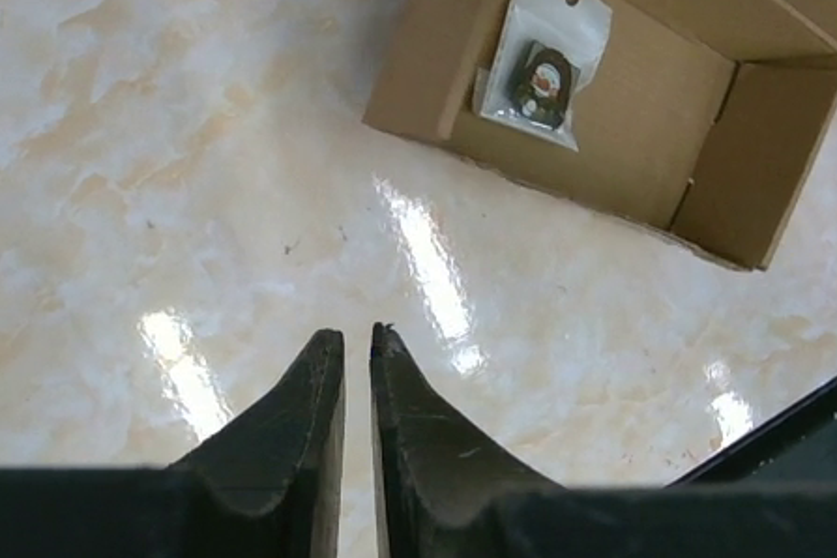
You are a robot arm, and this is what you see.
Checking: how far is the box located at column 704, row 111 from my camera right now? About 341 mm
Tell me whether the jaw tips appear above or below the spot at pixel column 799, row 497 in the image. Above
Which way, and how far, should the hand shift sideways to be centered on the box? Right 164 mm
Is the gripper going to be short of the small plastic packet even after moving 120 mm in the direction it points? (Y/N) Y
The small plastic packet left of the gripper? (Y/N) N
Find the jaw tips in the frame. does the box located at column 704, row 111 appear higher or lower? Higher
